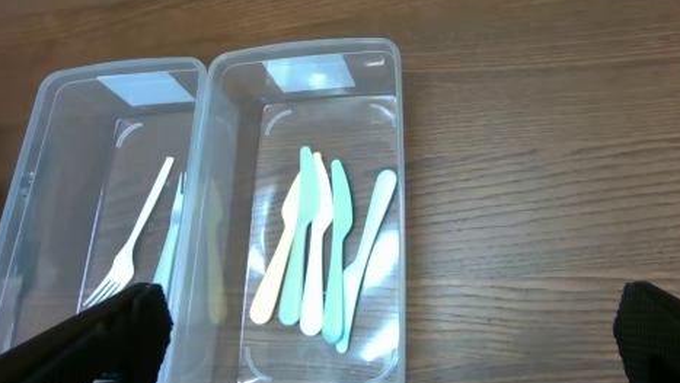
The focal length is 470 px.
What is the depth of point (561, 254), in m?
0.432
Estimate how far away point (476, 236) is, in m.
0.451
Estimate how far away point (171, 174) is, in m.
0.530
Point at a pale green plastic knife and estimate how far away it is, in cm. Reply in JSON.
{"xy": [291, 296], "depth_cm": 45.1}
